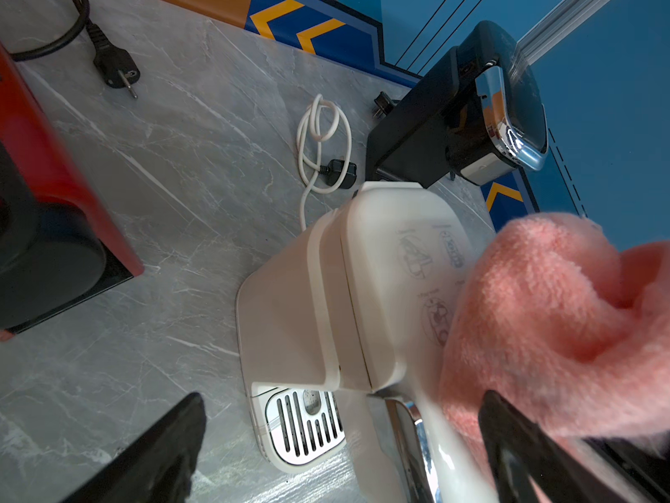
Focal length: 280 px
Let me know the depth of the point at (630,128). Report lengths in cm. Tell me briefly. Along the camera's viewing axis, the point at (630,128) is 51.1cm out.
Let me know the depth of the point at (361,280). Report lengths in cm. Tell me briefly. Along the camera's viewing axis, the point at (361,280) is 13.7cm out.
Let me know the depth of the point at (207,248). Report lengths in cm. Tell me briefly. Along the camera's viewing axis, the point at (207,248) is 32.7cm out.
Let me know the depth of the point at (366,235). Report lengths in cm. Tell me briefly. Along the camera's viewing axis, the point at (366,235) is 14.2cm out.
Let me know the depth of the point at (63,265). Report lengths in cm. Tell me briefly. Along the camera's viewing axis, the point at (63,265) is 13.2cm out.
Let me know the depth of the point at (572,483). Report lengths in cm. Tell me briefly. Along the camera's viewing axis, the point at (572,483) is 6.1cm out.
